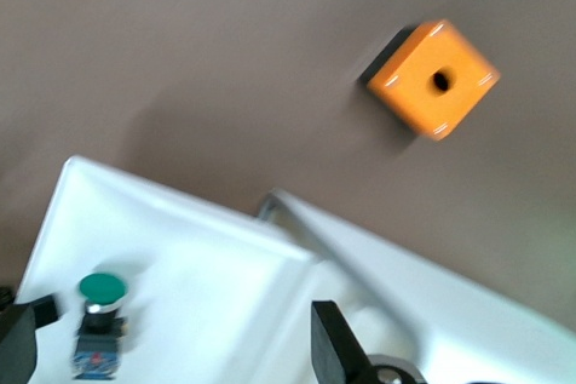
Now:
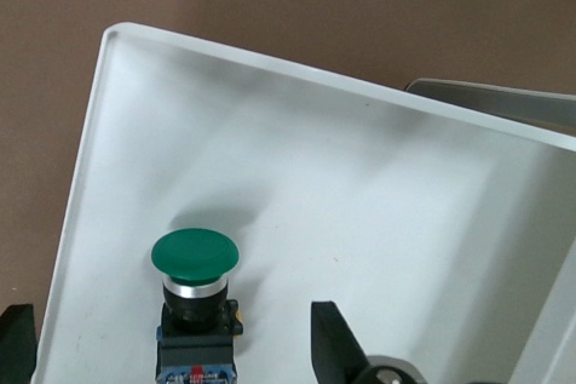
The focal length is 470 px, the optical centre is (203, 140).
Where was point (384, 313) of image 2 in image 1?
[219, 335]
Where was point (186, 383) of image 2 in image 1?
[90, 363]
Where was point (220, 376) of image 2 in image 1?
[109, 360]
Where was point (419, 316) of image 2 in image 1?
[240, 340]
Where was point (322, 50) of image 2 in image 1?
[216, 166]
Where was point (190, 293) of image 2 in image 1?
[97, 309]
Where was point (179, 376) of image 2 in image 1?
[86, 358]
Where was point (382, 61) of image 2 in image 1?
[254, 177]
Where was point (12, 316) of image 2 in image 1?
on the gripper
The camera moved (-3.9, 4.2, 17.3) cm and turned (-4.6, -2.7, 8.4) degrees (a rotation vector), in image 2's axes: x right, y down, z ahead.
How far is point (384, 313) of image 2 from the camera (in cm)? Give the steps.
In image 1: (219, 335)
Lens distortion: small
Without the rotation = (219, 335) rotated by (4.6, 2.7, -8.4) degrees = (265, 287)
Disparity in x = 265 − 384 = -119 px
Pixels from centre = 265 − 203 = 62 px
Depth = (focal length × move right − pixels from centre × move ahead) ÷ disparity = (470 × (-3.9) − 62 × 17.3) ÷ (-119) = (-1833 − 1072.6) ÷ (-119) = -2905.6 ÷ (-119) = 24.4 cm
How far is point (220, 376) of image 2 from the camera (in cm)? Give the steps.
In image 1: (109, 360)
Lens distortion: small
Without the rotation = (109, 360) rotated by (4.6, 2.7, -8.4) degrees = (164, 324)
Disparity in x = 164 − 220 = -56 px
Pixels from centre = 164 − 203 = -39 px
Depth = (focal length × move right − pixels from centre × move ahead) ÷ disparity = (470 × (-3.9) − (-39) × 17.3) ÷ (-56) = (-1833 − (-674.7)) ÷ (-56) = -1158.3 ÷ (-56) = 20.7 cm
